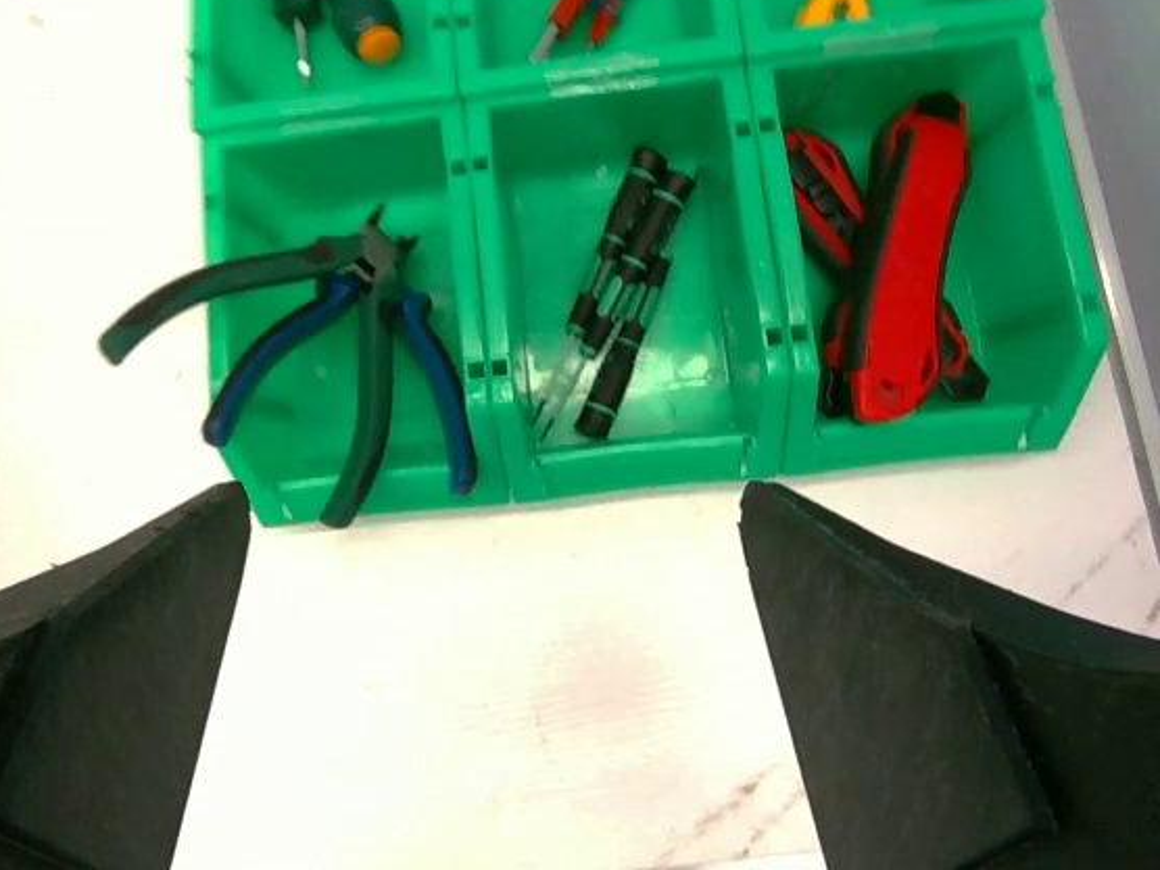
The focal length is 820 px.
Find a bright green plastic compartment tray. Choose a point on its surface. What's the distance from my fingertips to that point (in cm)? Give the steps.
Where the fingertips would meet: at (491, 503), depth: about 14.9 cm
Bright green plastic compartment tray: at (1023, 284), depth: about 34.6 cm
Forward = object depth - fingertip depth = 34.6 - 14.9 = 19.7 cm
Right of the fingertips: about 22.4 cm
Down from the fingertips: about -6.2 cm
Distance = sqrt(forward^2 + right^2 + down^2) = sqrt(19.7^2 + 22.4^2 + (-6.2)^2) = 30.5 cm
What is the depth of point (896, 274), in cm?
34.7
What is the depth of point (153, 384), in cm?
43.1
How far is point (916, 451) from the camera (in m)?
0.354
